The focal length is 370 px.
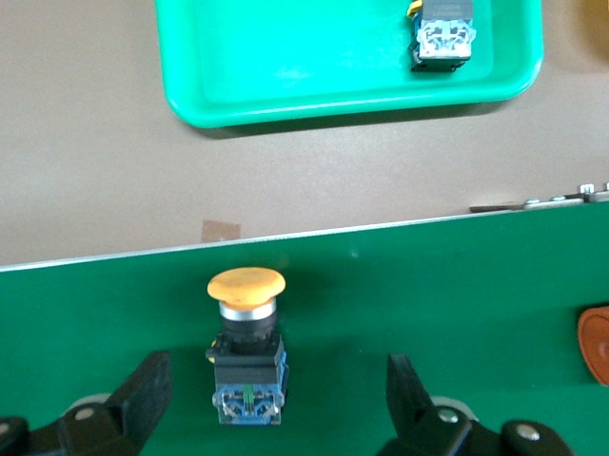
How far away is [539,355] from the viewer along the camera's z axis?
20.6 cm

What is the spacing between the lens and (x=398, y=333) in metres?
0.207

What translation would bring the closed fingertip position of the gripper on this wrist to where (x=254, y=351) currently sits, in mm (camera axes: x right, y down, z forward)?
(-15, 2, 20)

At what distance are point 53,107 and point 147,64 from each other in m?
0.079

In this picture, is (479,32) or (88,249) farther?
(88,249)

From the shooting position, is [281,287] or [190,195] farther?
[190,195]

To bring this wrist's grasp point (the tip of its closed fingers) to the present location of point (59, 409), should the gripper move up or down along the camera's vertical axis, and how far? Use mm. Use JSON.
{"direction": "down", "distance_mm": 47}

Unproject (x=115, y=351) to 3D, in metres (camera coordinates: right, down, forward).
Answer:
(-0.111, 0.071, 0.213)

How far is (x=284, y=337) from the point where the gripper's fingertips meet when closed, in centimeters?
4.5

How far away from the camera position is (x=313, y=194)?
27.4cm

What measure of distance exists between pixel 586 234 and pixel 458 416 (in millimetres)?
157

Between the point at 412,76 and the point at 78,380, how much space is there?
29.5 centimetres

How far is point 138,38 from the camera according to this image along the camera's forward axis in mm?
270

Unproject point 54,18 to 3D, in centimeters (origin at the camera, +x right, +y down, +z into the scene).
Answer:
(-18.7, -15.7, 27.1)

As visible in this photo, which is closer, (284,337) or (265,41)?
(284,337)

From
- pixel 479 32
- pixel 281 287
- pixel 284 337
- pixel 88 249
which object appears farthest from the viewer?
pixel 88 249

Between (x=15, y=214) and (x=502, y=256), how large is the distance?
0.344 m

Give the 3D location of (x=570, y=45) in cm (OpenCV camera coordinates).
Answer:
(18.8, -13.2, 26.1)

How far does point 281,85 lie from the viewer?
0.268 meters

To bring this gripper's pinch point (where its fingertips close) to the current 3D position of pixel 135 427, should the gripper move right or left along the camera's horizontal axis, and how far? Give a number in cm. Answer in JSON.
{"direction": "left", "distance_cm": 4.5}

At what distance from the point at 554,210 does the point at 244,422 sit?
7.97 inches

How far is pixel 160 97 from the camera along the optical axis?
27.3cm

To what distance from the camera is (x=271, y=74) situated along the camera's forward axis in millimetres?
268

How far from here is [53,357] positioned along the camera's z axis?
0.214 meters

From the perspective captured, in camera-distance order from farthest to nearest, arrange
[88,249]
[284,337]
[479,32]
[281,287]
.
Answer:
[88,249] → [479,32] → [284,337] → [281,287]

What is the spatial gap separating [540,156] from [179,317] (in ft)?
0.892

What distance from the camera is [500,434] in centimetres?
9.9
